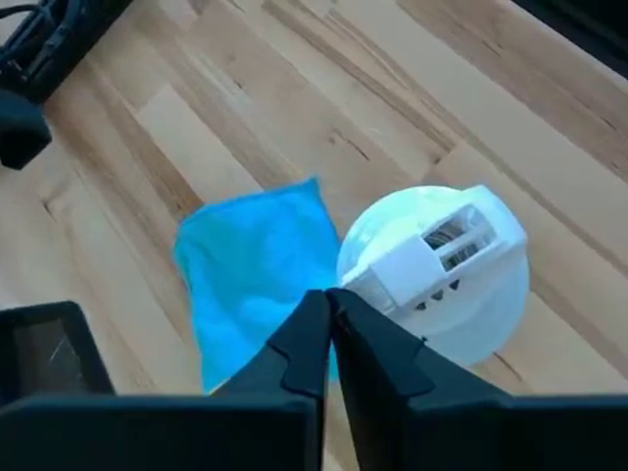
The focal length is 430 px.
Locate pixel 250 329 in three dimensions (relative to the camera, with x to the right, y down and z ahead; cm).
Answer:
(-4.5, 6.6, 29.5)

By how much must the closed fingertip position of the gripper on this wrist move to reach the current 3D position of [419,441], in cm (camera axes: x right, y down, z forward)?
(0.8, 0.6, -5.5)

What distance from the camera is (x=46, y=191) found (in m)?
0.41

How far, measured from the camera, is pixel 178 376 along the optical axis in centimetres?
34.5

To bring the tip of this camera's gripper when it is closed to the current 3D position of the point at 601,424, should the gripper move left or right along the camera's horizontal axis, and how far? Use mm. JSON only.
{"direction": "right", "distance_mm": 18}

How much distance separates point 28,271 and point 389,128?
36.7 centimetres

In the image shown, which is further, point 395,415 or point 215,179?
point 215,179

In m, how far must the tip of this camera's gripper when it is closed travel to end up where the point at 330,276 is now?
0.20

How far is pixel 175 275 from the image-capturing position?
1.179ft

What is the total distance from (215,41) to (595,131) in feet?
1.02

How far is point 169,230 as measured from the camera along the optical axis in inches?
14.46

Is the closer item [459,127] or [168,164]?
[459,127]

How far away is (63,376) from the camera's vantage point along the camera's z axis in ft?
0.68

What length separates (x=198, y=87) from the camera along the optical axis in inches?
14.94

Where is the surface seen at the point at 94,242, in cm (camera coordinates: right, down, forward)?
(-20.5, 0.7, 38.7)

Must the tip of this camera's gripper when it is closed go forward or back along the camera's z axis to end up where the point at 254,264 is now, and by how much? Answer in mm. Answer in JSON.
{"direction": "forward", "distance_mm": 200}

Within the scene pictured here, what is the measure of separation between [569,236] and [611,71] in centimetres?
11.4

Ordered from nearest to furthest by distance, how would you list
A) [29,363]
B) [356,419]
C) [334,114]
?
[356,419] < [29,363] < [334,114]

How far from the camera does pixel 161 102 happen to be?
38.8 cm

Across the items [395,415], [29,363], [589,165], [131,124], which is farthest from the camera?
[131,124]

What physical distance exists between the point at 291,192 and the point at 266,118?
0.244ft

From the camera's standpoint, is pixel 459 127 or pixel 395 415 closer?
pixel 395 415

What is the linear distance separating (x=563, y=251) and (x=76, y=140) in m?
0.43

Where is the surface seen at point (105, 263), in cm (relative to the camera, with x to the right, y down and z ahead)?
(-19.2, 2.6, 38.0)

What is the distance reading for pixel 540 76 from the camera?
29.9cm

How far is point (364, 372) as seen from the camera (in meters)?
0.08

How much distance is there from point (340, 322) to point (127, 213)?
343 mm
